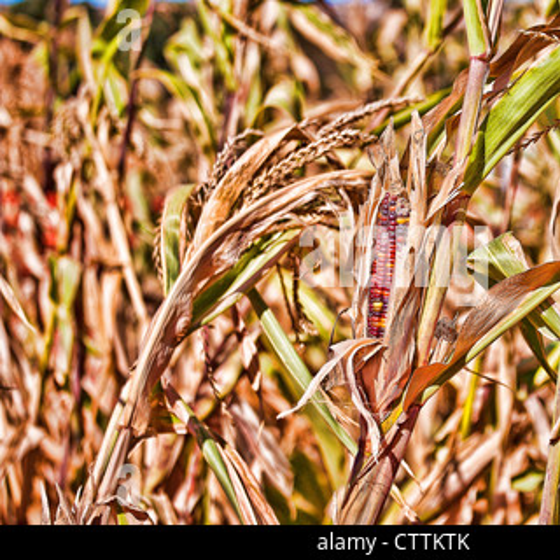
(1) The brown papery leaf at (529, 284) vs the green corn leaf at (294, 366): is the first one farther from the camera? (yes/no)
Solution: No.
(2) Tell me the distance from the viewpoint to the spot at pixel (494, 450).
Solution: Approximately 1.36 m.
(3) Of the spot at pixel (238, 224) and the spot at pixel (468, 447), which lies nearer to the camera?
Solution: The spot at pixel (238, 224).
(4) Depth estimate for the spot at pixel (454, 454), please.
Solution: Approximately 1.38 m.
